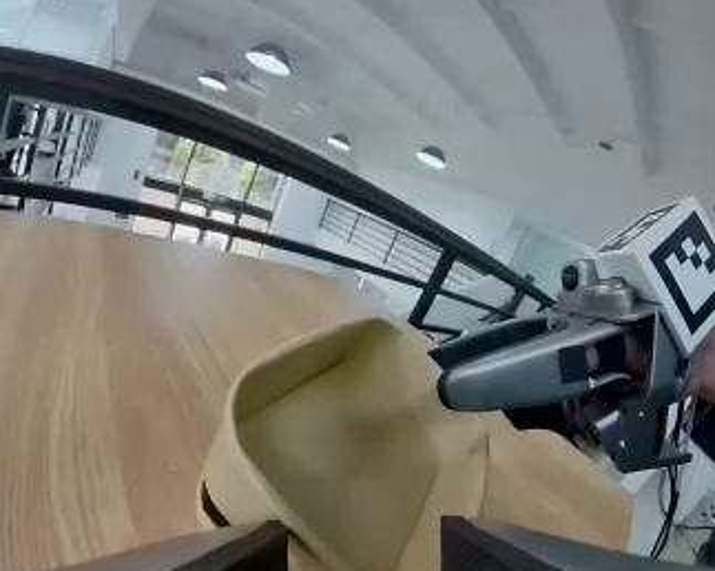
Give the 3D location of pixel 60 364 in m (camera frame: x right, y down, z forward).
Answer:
(-0.224, 0.048, 0.200)

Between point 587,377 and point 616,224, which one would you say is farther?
point 616,224

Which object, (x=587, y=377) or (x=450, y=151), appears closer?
(x=587, y=377)

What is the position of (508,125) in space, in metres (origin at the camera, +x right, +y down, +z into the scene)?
(2.557, -2.878, 5.467)

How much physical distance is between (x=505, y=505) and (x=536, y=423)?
0.375 feet

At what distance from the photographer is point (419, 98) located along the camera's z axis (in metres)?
5.723

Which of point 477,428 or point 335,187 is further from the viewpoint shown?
point 335,187

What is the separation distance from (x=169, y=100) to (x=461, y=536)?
763 mm

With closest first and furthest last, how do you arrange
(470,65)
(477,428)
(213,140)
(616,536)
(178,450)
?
(178,450) → (477,428) → (616,536) → (213,140) → (470,65)

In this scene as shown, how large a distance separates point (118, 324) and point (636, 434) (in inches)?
16.71

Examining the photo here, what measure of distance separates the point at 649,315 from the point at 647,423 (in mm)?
69

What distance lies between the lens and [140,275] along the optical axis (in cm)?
40.1

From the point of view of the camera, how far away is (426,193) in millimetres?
6885

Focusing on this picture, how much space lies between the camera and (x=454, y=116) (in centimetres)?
588.5

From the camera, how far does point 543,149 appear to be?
17.005 ft

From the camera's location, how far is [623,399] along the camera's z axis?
164mm

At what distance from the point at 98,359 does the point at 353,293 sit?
1.975 feet

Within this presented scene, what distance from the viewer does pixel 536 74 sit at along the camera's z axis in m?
3.996

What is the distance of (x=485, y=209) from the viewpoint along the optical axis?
6.364 m

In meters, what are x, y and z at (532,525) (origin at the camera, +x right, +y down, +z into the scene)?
(0.165, 0.217, 0.237)

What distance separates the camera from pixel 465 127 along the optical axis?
6097mm

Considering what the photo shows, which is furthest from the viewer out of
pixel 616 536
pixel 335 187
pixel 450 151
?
pixel 450 151

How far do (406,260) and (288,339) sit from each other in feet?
20.137
